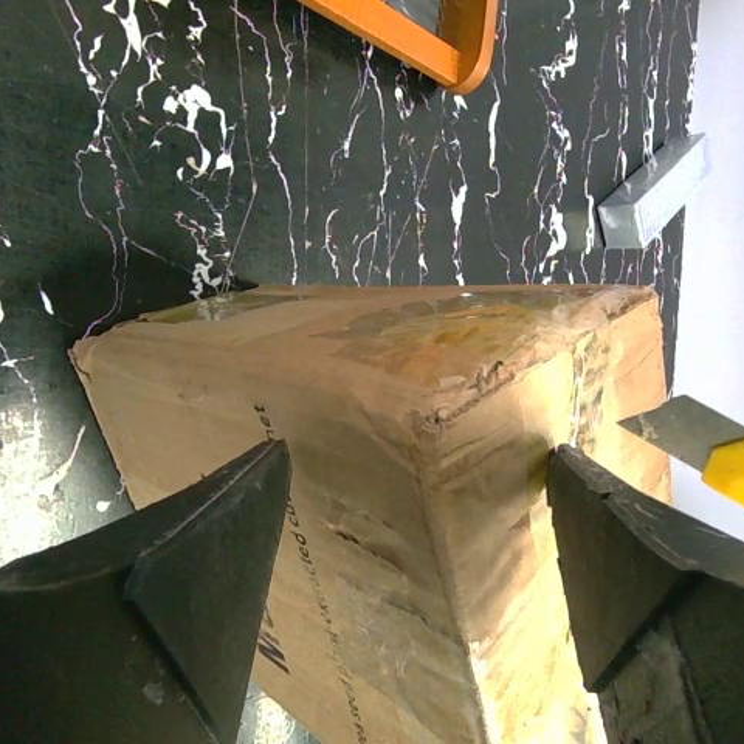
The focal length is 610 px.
To get the blade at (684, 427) more centred, should the arm rotate the camera a bit left?
Answer:
no
Would taping a card over the right half of the image leave the blade mostly uncovered?
Answer:
no
